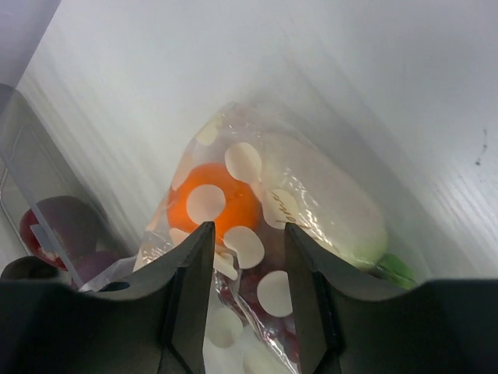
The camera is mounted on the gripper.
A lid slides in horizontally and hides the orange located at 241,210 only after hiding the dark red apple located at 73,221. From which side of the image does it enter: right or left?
Left.
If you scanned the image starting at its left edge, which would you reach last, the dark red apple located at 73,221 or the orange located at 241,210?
The orange.
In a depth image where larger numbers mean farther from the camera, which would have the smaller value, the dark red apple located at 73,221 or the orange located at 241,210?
The orange.
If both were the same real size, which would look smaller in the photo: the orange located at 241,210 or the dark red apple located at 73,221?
The dark red apple.
